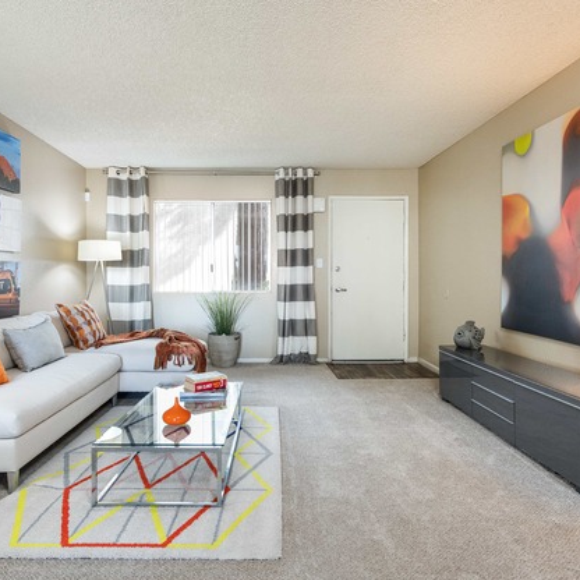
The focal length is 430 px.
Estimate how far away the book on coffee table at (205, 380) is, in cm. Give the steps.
Opposite edges: (183, 384), (227, 380)
True size: about 29.2 cm
Size in the image = sqrt((227 - 183)^2 + (384 - 380)^2) = 44 px
Depth = focal length * true size / size in the image = 430 * 29.2 / 44 = 285.4 cm
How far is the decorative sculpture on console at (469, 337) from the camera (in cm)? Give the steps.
Opposite edges: (453, 335), (484, 335)
True size: about 25.8 cm
Size in the image = 484 - 453 = 31 px
Depth = focal length * true size / size in the image = 430 * 25.8 / 31 = 357.9 cm
